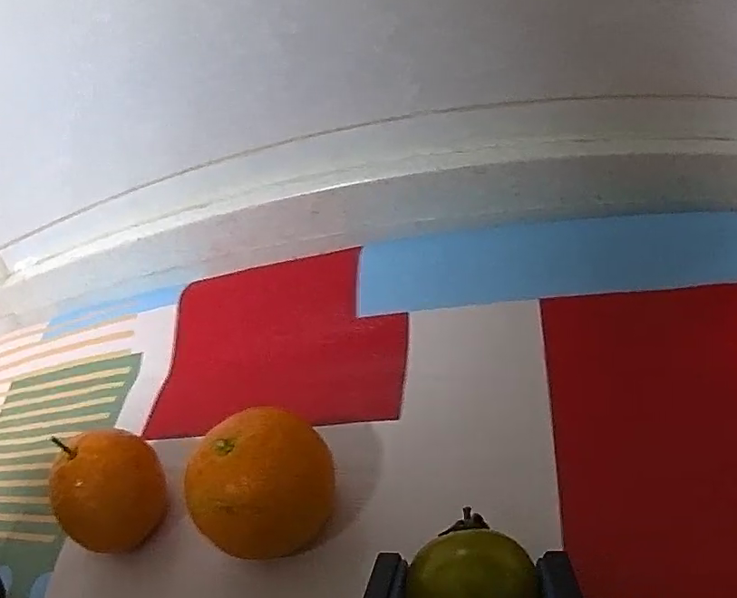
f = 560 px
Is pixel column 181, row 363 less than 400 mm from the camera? yes
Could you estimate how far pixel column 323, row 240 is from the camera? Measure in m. Roughly 0.239 m.
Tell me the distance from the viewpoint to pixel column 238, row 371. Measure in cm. 20.9 cm, roughly.
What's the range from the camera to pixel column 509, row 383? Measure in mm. The camera is 170 mm from pixel column 509, row 383.
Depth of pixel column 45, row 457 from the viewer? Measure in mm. It's about 212 mm away.
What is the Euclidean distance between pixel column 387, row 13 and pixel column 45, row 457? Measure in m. Roughly 0.227 m.
